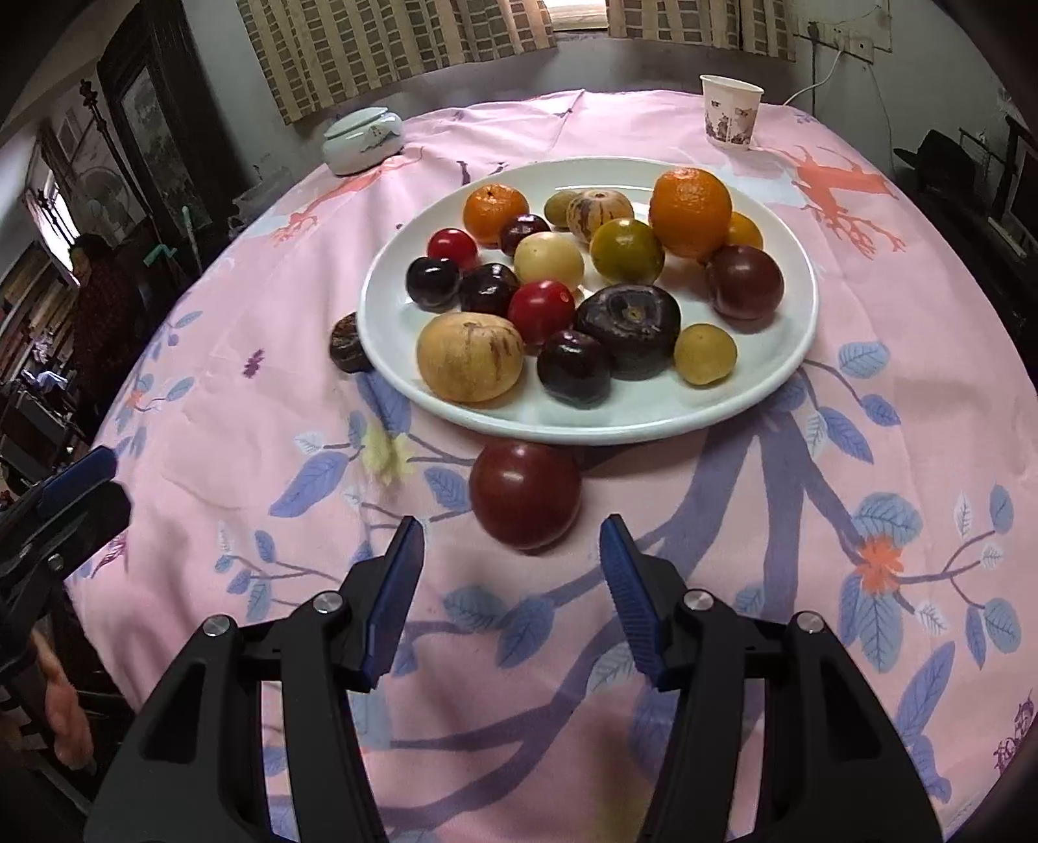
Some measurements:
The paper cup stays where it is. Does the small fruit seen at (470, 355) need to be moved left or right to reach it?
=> Right.
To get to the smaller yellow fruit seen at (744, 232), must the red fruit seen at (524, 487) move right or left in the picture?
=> Right.
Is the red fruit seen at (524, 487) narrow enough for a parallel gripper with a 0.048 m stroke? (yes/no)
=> Yes.
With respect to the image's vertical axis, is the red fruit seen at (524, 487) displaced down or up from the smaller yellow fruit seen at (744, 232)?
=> Down.
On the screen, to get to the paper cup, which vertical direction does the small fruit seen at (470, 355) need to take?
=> Up.
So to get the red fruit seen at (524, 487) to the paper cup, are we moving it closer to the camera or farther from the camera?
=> Farther.
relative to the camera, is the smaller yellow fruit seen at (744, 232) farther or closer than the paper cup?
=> Closer.
